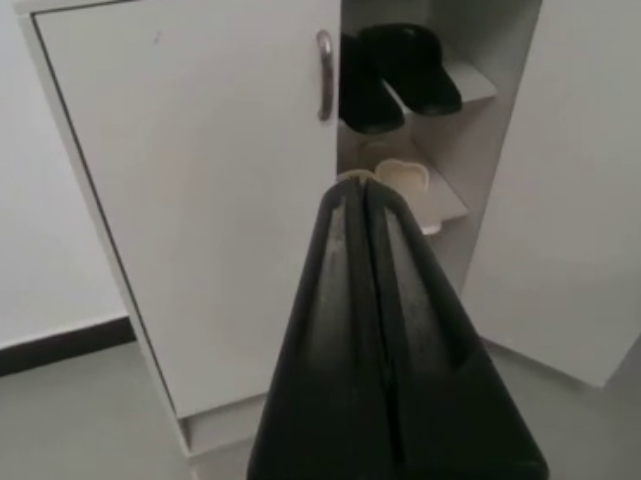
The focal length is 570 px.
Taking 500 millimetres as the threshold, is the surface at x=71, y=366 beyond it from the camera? Yes
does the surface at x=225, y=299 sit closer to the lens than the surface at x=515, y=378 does Yes
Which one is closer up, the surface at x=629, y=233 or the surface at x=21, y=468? The surface at x=629, y=233
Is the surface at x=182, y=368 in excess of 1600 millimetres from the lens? No
